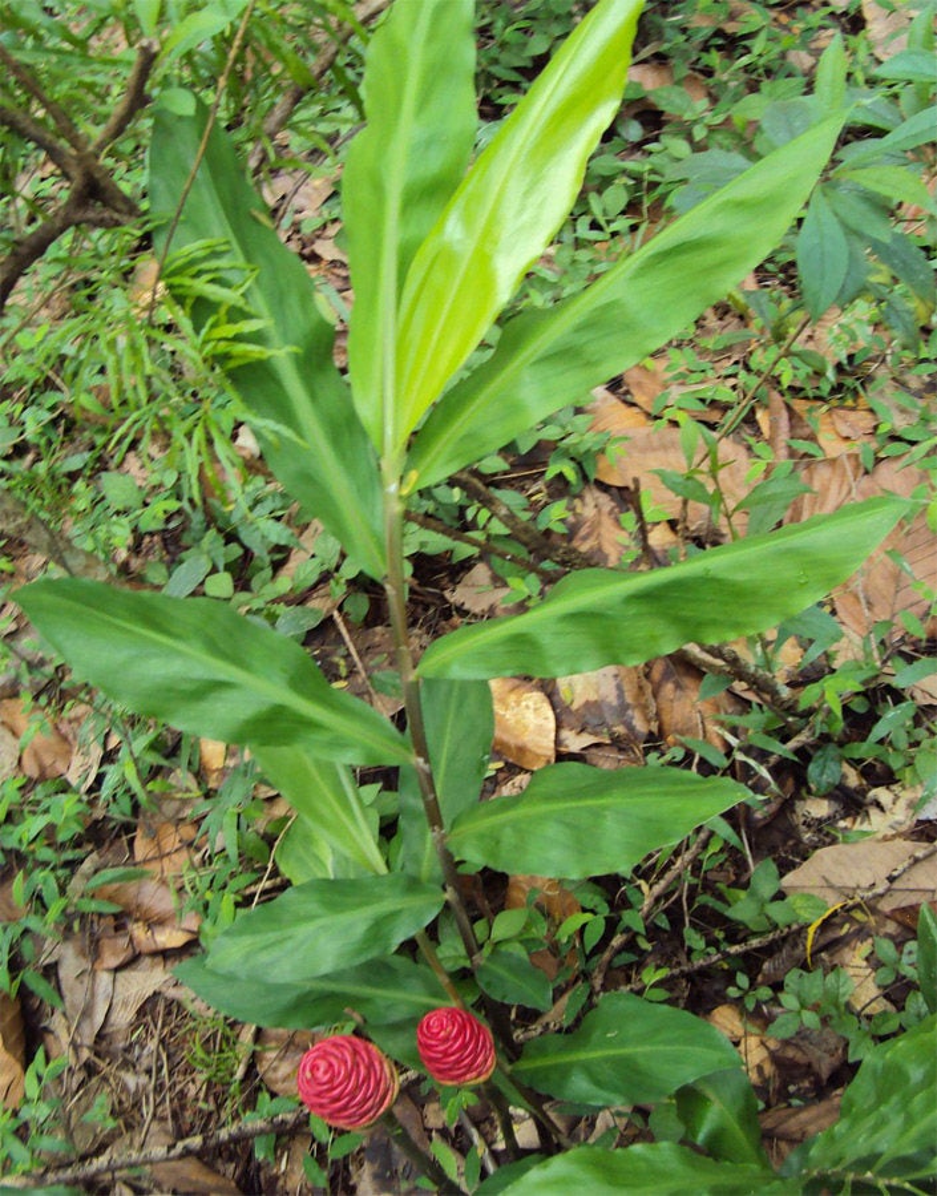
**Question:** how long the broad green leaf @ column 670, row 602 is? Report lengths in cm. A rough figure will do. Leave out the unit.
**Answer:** 29

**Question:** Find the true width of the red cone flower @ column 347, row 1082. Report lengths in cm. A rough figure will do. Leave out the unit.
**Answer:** 6

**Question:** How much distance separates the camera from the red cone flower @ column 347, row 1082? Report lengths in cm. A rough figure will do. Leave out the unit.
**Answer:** 83

